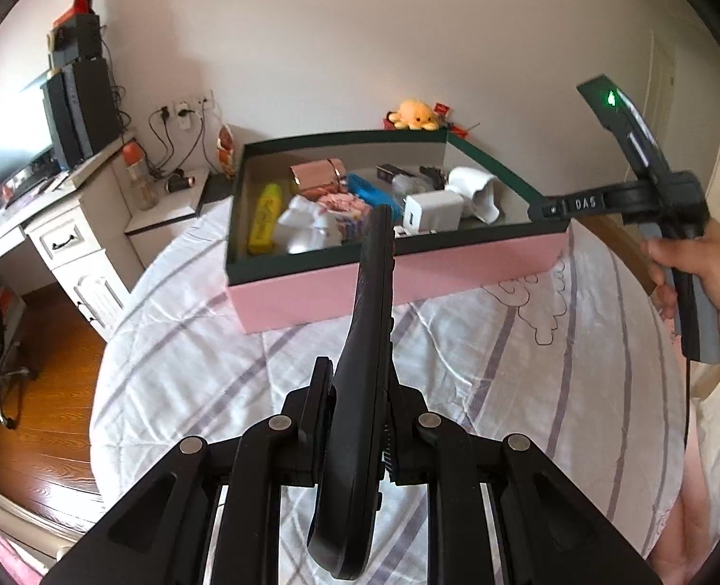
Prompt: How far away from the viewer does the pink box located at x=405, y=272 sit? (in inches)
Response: 7.5 in

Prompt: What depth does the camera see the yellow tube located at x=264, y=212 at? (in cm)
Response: 26.4 cm

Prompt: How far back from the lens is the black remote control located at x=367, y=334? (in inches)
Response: 3.8 in

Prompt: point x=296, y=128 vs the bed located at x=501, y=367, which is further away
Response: Point x=296, y=128

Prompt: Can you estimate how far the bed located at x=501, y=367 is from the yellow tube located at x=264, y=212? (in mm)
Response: 241 mm

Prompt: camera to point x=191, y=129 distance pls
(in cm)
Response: 92.1 cm

